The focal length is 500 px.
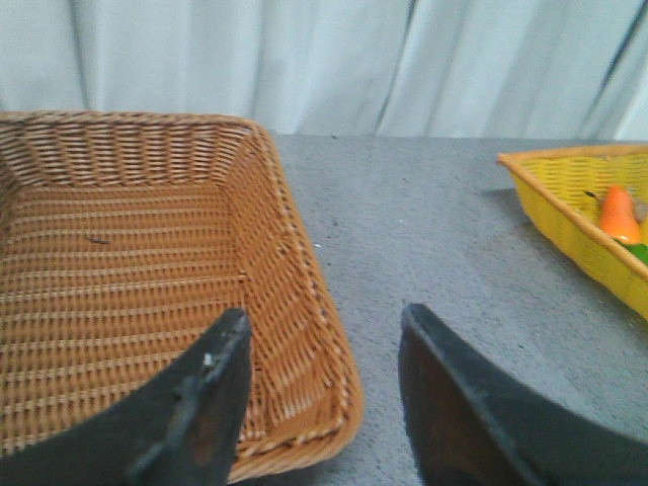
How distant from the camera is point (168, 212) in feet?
1.386

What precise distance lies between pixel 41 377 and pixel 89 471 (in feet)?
0.913

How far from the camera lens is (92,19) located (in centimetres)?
48.2

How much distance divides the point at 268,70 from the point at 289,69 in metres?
0.023

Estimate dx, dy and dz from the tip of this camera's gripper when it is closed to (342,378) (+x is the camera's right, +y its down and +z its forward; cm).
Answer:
(1.0, 4.6, 13.8)

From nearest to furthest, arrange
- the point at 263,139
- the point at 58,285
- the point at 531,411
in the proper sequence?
the point at 531,411 < the point at 58,285 < the point at 263,139

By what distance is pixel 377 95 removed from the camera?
60.7 centimetres

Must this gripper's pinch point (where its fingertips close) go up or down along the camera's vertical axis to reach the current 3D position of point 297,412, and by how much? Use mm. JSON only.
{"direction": "down", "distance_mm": 69}

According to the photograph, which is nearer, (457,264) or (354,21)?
(457,264)

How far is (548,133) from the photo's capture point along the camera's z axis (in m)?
0.751

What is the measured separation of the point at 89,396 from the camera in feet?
0.924

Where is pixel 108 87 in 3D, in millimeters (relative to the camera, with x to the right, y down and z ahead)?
(-225, -141, 524)

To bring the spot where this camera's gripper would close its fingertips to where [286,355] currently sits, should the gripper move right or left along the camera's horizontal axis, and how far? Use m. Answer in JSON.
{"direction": "left", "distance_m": 0.023}

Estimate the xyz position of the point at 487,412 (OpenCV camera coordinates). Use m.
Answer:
(0.022, 0.025, 0.067)

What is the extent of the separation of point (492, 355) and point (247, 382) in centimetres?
31.9

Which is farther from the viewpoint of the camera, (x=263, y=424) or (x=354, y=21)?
(x=354, y=21)

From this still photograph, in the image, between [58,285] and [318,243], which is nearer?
[58,285]

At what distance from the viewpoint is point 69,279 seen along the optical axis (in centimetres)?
34.8

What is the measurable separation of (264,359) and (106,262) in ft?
0.474

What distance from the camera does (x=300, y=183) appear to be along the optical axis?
527 mm

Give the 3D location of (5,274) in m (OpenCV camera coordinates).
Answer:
(-0.217, 0.035, 0.343)

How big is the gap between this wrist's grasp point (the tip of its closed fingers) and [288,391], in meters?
0.181

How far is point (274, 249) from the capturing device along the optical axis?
0.353m

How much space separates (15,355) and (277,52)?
1.325ft

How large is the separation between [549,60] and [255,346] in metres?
0.563

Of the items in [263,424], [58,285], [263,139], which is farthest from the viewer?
[263,139]

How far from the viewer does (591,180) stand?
1.861 feet
